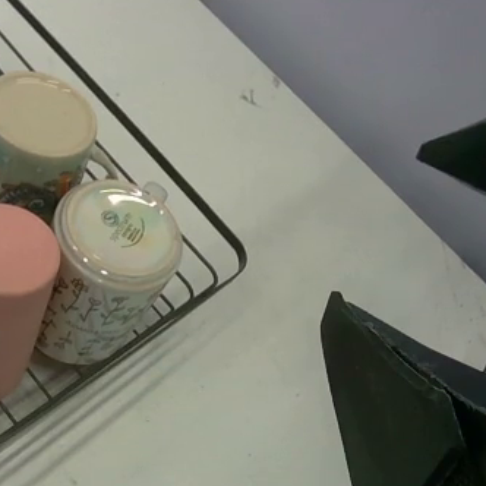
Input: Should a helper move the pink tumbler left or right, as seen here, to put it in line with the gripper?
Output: right
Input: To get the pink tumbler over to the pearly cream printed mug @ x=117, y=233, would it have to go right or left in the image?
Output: right
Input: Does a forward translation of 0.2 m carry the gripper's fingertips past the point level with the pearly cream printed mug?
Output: Yep
